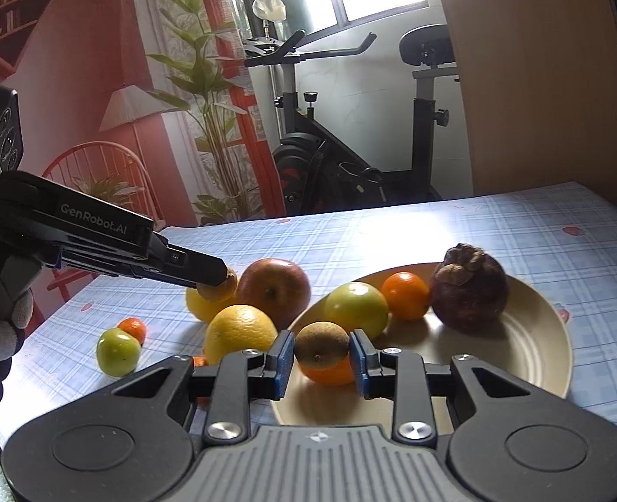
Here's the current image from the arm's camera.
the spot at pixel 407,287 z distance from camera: 24.7 centimeters
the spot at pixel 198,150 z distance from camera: 111.2 centimeters
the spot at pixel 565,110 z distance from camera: 38.5 centimeters
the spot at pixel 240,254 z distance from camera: 49.2 centimeters
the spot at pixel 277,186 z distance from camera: 136.8 centimeters
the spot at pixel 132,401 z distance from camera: 6.1 centimeters
